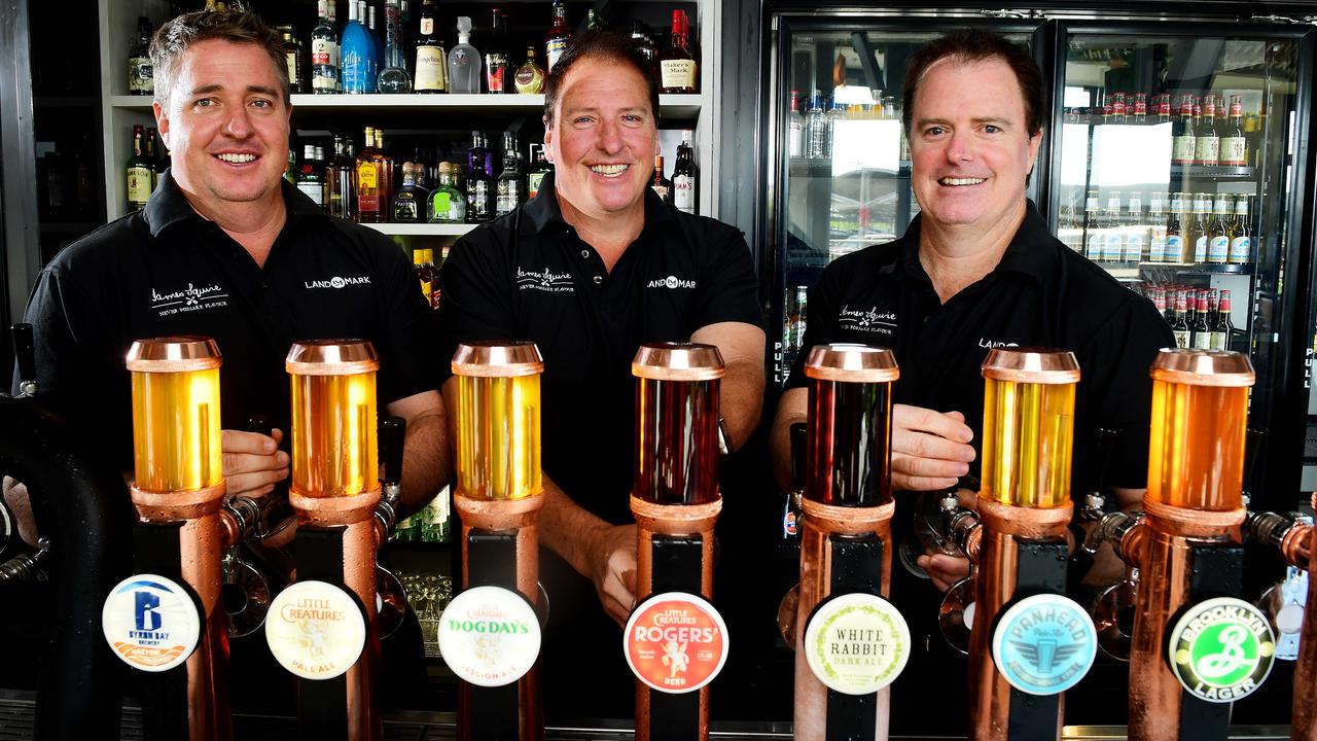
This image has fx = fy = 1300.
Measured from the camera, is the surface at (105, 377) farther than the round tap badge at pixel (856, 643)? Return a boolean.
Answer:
true
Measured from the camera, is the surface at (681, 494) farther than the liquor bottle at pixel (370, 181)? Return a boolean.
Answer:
false
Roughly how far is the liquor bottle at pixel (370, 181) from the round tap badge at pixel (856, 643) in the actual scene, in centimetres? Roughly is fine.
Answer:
approximately 253 centimetres
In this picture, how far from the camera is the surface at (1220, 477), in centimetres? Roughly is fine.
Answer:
approximately 88 centimetres
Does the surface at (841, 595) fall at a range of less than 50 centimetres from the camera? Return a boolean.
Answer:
false
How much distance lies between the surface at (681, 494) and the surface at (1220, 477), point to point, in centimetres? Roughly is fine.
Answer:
approximately 37 centimetres
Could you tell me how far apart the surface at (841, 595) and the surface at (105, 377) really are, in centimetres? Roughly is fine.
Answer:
approximately 129 centimetres
